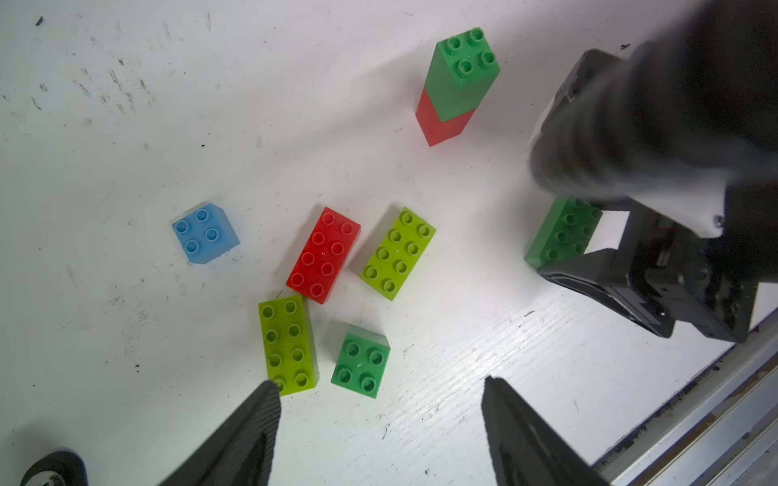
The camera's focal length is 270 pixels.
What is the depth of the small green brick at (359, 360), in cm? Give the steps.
Physical span ≈ 3.1 cm
Edge pixels: (339, 354), (384, 368)
Apparent span = √((384 - 339)² + (368 - 354)²) = 47 px
Depth = focal length × physical span / apparent span = 270 × 3.1 / 47 = 17.8 cm
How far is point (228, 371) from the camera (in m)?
0.210
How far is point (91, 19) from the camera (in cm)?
24.1
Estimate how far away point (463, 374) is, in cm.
22.1
